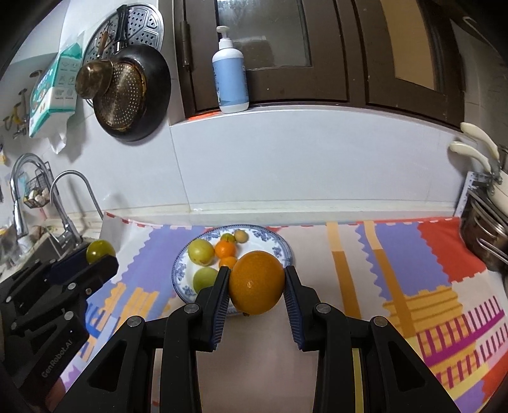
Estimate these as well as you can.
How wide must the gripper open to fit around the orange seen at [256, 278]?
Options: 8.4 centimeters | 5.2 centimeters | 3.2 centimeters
3.2 centimeters

